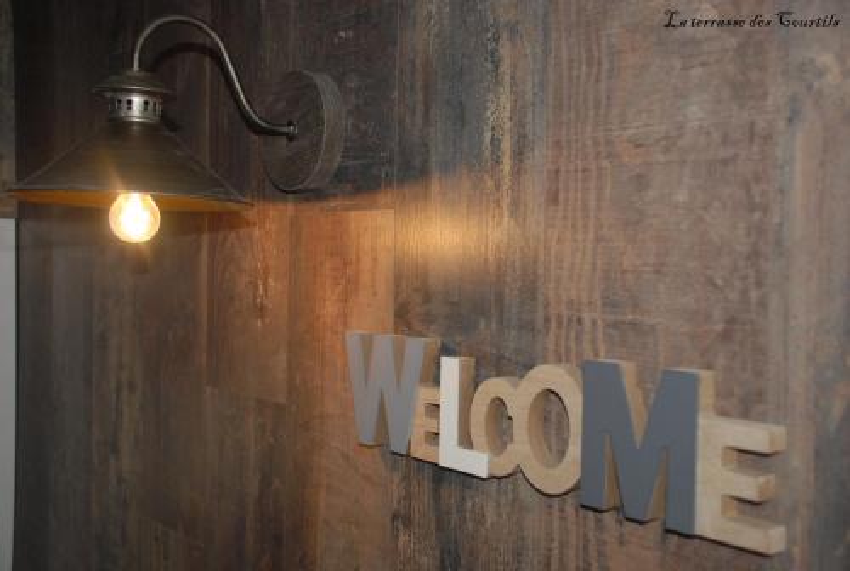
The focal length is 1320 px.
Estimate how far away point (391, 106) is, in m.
1.330
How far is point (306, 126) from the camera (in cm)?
142.1
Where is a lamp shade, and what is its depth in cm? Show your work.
Location: (131, 158)
Endpoints: (19, 182), (249, 203)
Size in the image = √((249 − 19)² + (203 − 182)²) = 231 px
Actual size ≈ 21.2 cm
Depth = focal length × actual size ÷ size in the image = 1320 × 21.2 ÷ 231 = 121.1 cm
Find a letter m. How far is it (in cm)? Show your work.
Location: (641, 444)
Endpoints: (624, 362), (667, 527)
Size in the image = √((667 − 624)² + (527 − 362)²) = 171 px
Actual size ≈ 13.7 cm
Depth = focal length × actual size ÷ size in the image = 1320 × 13.7 ÷ 171 = 105.8 cm
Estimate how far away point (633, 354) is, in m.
1.095
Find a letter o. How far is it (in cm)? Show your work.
Location: (534, 429)
Endpoints: (546, 366), (549, 493)
Size in the image = √((549 − 546)² + (493 − 366)²) = 127 px
Actual size ≈ 11.0 cm
Depth = focal length × actual size ÷ size in the image = 1320 × 11.0 ÷ 127 = 114.3 cm
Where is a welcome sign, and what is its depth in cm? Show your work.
Location: (600, 434)
Endpoints: (349, 373), (774, 485)
Size in the image = √((774 − 349)² + (485 − 373)²) = 440 px
Actual size ≈ 36.3 cm
Depth = focal length × actual size ÷ size in the image = 1320 × 36.3 ÷ 440 = 108.9 cm
